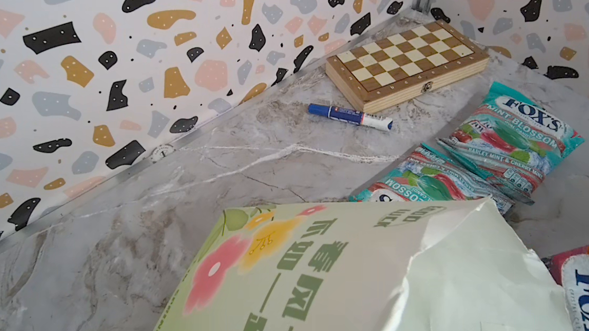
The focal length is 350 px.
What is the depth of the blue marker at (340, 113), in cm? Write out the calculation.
True size ≈ 12.9 cm
Edge pixels: (309, 107), (391, 125)
Apparent size = √((391 - 309)² + (125 - 107)²) = 84 px
Depth = focal length × true size / apparent size = 350 × 12.9 / 84 = 53.8 cm
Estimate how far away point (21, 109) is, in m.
0.414
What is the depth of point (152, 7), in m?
0.441
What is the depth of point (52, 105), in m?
0.433
